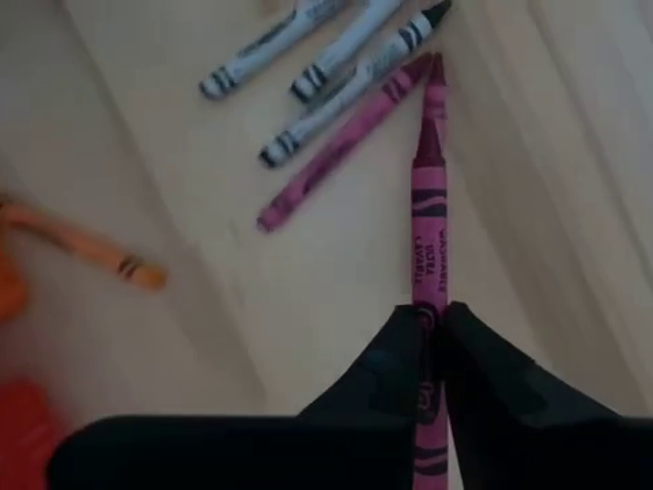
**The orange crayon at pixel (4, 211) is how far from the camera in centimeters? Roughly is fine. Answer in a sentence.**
The estimated depth of the orange crayon at pixel (4, 211) from the camera is 18 cm.

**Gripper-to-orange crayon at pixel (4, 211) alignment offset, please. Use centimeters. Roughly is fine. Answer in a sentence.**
Lining the jaws up with the orange crayon at pixel (4, 211) requires a translation of 16 cm left and 1 cm up.

